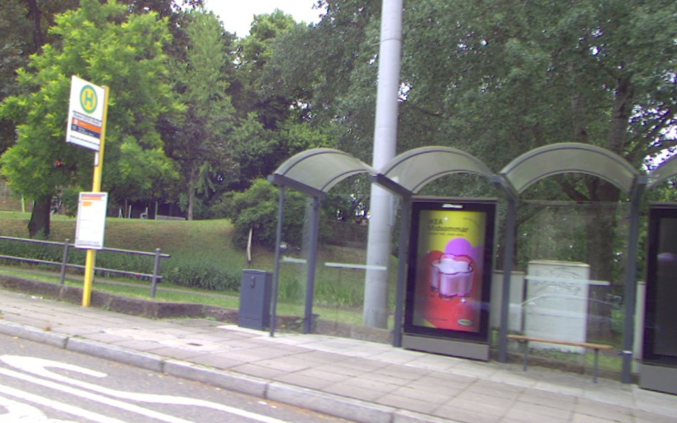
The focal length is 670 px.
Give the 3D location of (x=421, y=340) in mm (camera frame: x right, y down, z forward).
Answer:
(1174, 1819, 10133)

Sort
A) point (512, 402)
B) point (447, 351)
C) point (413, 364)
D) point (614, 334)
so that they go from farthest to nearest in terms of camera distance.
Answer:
point (614, 334) → point (447, 351) → point (413, 364) → point (512, 402)

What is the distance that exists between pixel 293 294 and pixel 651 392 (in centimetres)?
1436

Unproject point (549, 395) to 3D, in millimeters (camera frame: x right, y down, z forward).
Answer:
(2246, 1937, 7755)

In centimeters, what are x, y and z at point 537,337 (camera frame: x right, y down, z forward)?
(281, 177, 1034)

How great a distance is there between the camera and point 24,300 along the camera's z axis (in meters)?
10.1

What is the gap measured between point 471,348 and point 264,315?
3.09 meters

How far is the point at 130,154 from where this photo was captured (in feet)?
42.9

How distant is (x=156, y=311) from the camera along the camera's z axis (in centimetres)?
996

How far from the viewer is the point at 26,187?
13.8 meters

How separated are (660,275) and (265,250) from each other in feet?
77.9

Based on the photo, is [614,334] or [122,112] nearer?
[122,112]

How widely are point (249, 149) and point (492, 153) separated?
109ft

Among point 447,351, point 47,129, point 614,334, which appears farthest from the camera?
point 614,334

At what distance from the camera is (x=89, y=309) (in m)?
10.2

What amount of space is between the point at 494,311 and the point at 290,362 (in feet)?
13.4

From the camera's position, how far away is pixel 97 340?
282 inches

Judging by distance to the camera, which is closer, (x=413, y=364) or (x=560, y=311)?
(x=413, y=364)

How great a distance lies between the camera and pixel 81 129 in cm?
1007

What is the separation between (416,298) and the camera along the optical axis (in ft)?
33.7

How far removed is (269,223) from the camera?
1260 inches

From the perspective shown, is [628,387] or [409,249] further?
[409,249]

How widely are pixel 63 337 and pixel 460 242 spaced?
5.75 m
